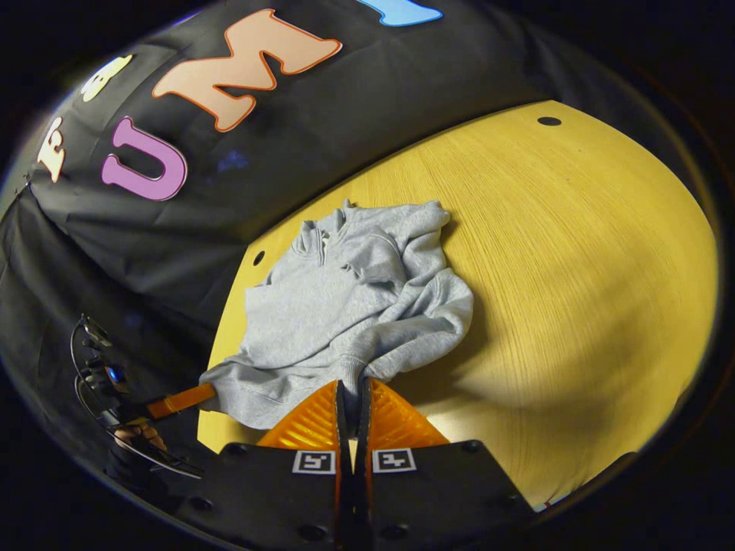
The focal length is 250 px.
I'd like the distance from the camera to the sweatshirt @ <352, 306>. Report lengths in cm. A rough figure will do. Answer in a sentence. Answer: The sweatshirt @ <352, 306> has a depth from the camera of 29 centimetres.
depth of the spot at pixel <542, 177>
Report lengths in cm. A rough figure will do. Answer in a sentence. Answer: Along the camera's viewing axis, the spot at pixel <542, 177> is 27 centimetres out.
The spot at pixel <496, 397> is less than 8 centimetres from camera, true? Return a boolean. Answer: false
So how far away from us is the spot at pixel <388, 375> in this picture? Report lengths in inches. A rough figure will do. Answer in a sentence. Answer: Relative to the camera, the spot at pixel <388, 375> sits at a depth of 6 inches.
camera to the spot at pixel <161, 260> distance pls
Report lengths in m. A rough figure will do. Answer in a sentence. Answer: The distance between the lens and the spot at pixel <161, 260> is 0.60 metres.
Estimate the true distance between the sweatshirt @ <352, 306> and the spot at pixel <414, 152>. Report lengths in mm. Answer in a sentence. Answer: The segment joining the sweatshirt @ <352, 306> and the spot at pixel <414, 152> has a length of 449 millimetres.
